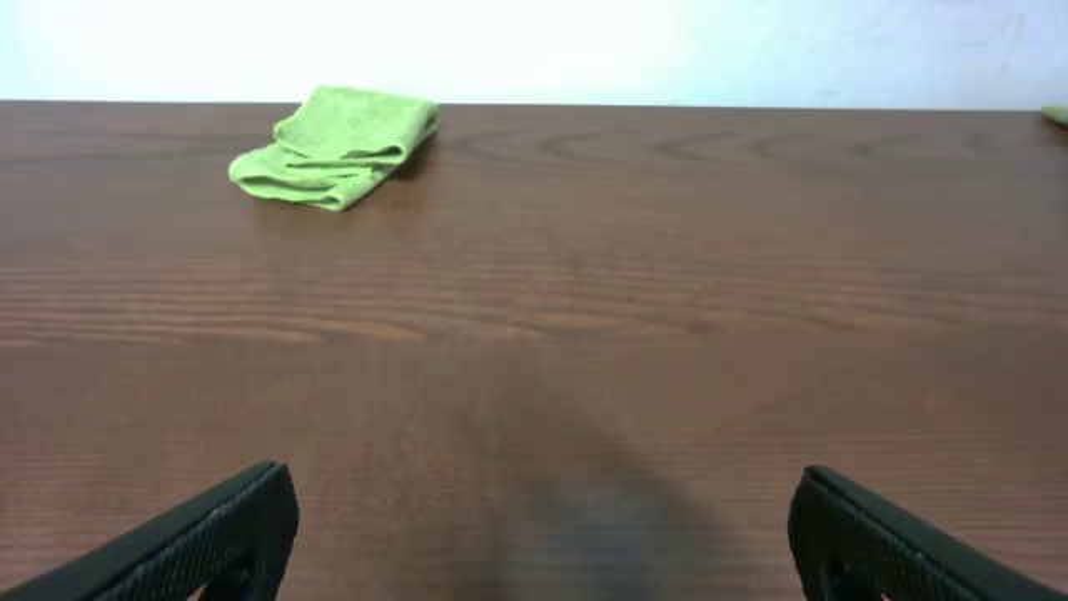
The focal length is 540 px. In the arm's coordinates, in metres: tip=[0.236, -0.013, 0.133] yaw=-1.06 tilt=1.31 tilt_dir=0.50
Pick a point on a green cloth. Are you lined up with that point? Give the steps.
Green cloth: pixel (354, 132)
Spot straight below the gripper: below the picture
Offset right in the picture ≈ -0.153 m
Offset up in the picture ≈ 0.394 m
Picture right, in the arm's axes = (cos(yaw), sin(yaw)) = (cos(-1.06), sin(-1.06)) = (0.489, -0.872)
Picture up, in the arm's axes = (-sin(yaw), cos(yaw)) = (0.872, 0.489)
Move = offset right · picture right + offset up · picture up = -0.153 · (0.489, -0.872) + 0.394 · (0.872, 0.489) = (0.269, 0.326) m
Target = tip + move = (0.236, -0.013) + (0.269, 0.326) = (0.505, 0.313) m
Length of the move = √(0.269² + 0.326²) = 0.423 m
Lined up (within 0.02 m)? 0.423 ≥ 0.02, so no
